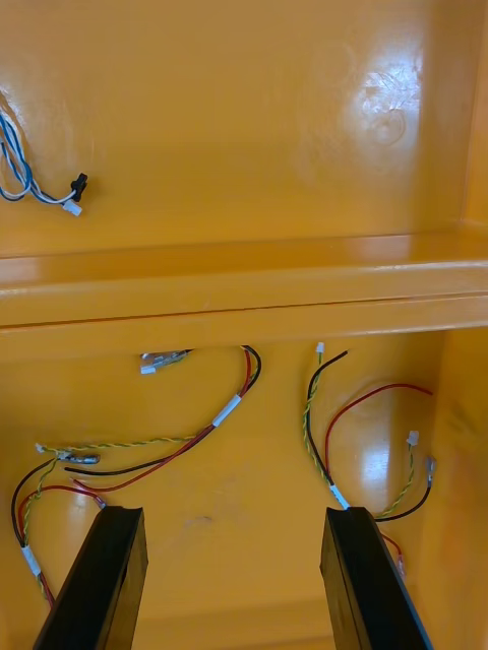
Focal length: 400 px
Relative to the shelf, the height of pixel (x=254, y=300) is 63 millimeters.
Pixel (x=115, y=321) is 63 millimeters above the shelf.
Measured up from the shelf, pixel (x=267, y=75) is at 0 millimeters.
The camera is 218 millimeters above the shelf.
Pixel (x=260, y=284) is 63 millimeters above the shelf.
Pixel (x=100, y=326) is 63 millimeters above the shelf.
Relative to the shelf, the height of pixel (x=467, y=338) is 16 millimeters.
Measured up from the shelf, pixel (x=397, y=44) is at 0 millimeters.
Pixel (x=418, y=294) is 64 millimeters above the shelf.
